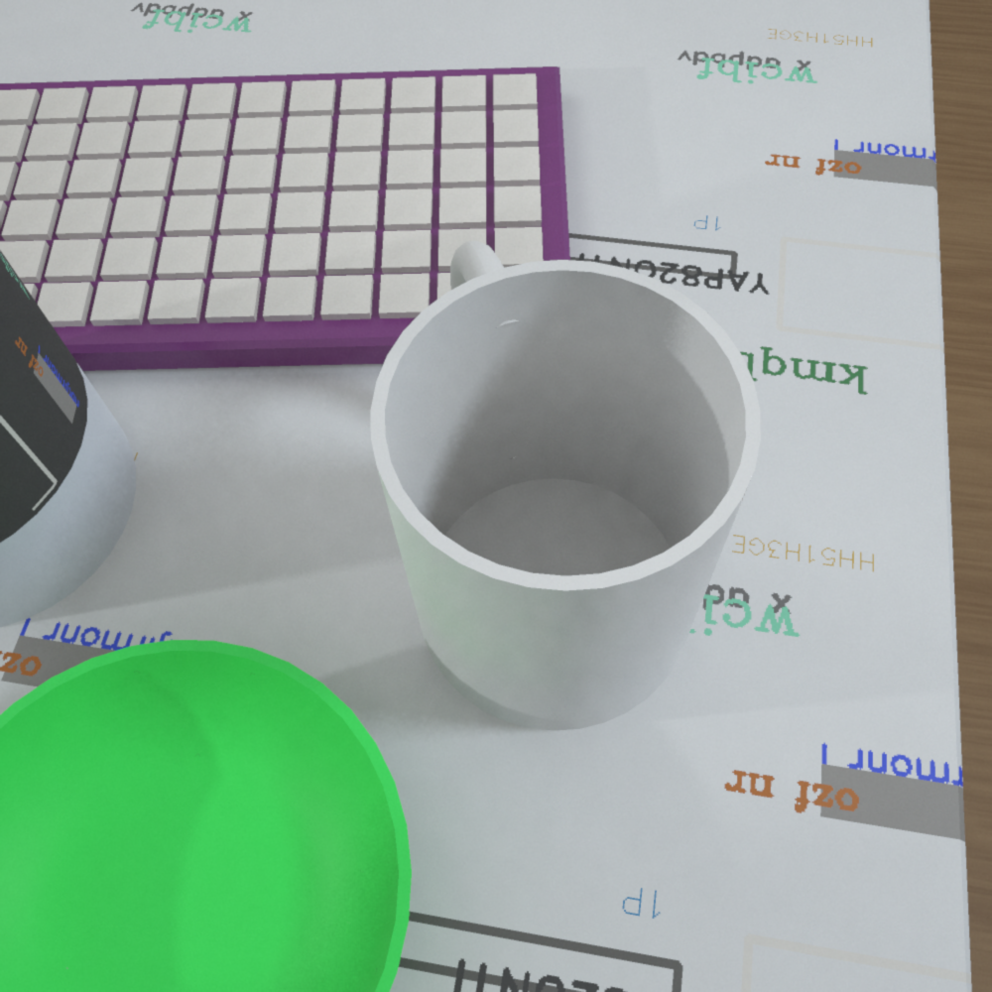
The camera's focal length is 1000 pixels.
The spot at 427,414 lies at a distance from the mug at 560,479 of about 77 millimetres.
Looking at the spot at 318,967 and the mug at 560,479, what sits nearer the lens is the spot at 318,967.
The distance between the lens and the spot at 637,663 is 240 millimetres.
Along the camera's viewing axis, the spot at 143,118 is 375 millimetres out.
